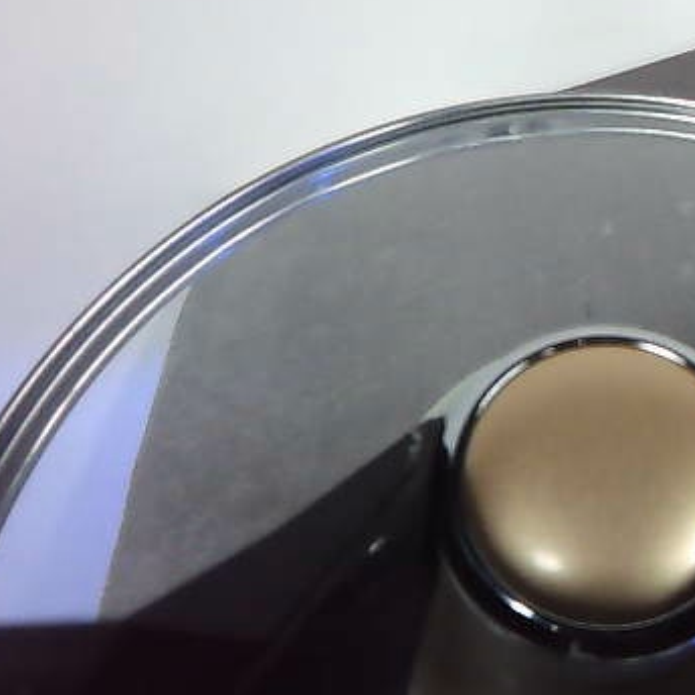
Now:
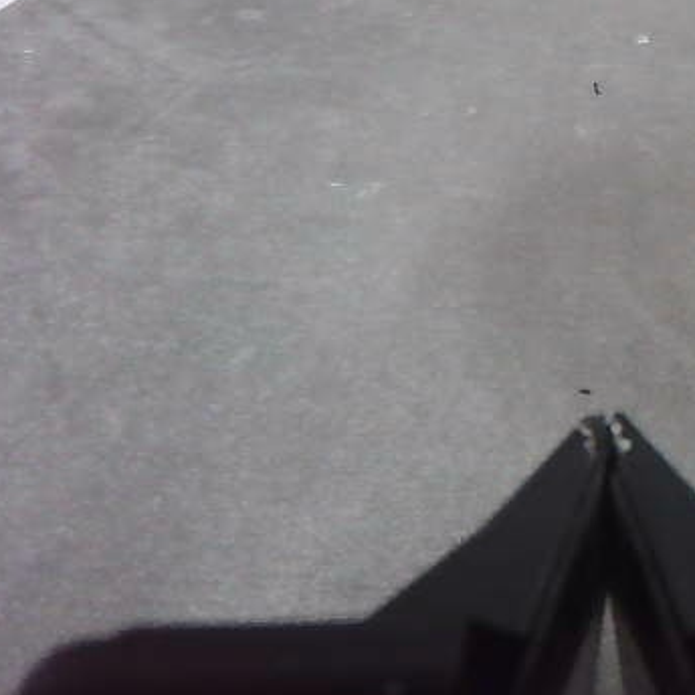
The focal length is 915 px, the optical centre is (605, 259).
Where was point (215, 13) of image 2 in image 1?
[302, 343]
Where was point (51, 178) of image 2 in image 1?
hidden
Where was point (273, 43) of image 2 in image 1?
[355, 364]
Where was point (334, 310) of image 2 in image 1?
hidden
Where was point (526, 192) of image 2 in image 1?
hidden
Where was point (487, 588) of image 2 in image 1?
on the gripper
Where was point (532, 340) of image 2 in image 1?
hidden
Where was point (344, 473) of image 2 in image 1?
out of view
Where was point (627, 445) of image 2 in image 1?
on the gripper
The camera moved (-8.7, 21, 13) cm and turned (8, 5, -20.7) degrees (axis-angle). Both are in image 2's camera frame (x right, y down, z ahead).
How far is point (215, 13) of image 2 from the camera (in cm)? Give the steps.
In image 1: (302, 343)
Lens distortion: small
With the camera's turn undone = (302, 343) rotated by (-8, -5, 20.7) degrees = (173, 342)
Disparity in y = 342 - 13 = 329 px
Pixels from centre = 342 - 259 = 83 px
Depth = (focal length · move down - pixels from centre · move ahead) / disparity = (915 · 21 - 83 · 13) / 329 = (19215 - 1079) / 329 = 18136 / 329 = 55.1 cm
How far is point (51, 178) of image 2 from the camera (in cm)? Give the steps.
In image 1: hidden, so can't triangulate
Estimated depth ≈ 38.7 cm
